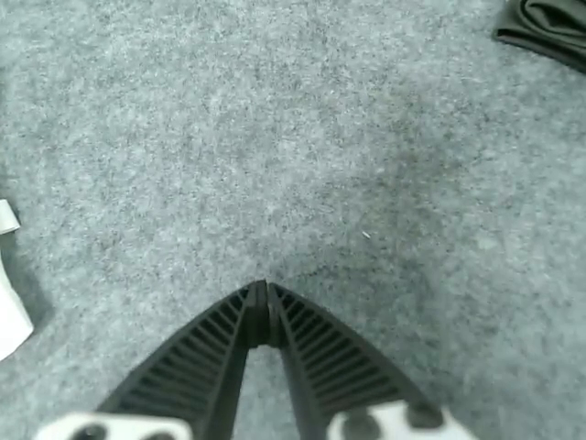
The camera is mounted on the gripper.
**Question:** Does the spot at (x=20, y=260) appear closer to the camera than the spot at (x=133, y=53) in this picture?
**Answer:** Yes

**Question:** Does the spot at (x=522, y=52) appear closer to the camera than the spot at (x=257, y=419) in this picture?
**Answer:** No

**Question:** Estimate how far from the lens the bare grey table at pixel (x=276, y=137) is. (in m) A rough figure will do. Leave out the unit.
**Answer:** 0.18

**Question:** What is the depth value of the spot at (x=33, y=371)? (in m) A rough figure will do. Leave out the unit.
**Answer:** 0.16

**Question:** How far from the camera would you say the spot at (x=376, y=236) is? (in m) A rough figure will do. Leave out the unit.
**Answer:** 0.16

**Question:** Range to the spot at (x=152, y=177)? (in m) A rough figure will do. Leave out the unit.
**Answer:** 0.18

